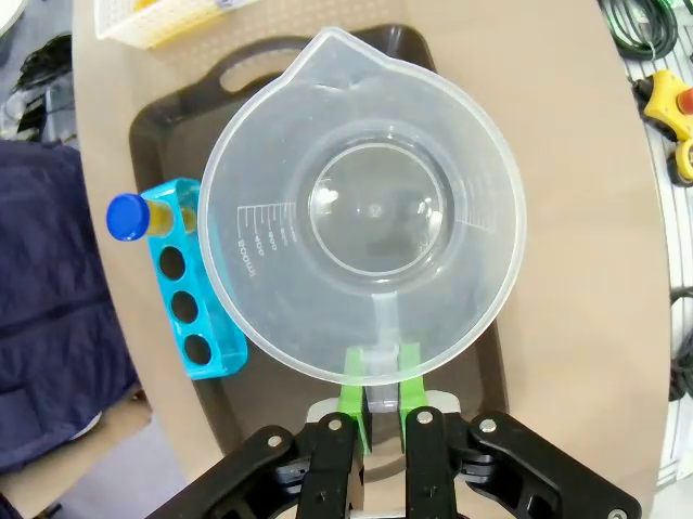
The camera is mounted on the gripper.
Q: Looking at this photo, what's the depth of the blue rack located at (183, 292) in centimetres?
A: Maybe 31.1 centimetres.
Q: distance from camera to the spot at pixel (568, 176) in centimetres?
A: Maybe 32.6 centimetres.
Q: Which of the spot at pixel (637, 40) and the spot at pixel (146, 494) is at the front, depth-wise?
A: Looks like the spot at pixel (637, 40).
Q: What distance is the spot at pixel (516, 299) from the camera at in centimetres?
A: It's 34.5 centimetres away.
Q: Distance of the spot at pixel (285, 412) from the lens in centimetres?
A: Looks like 37.5 centimetres.
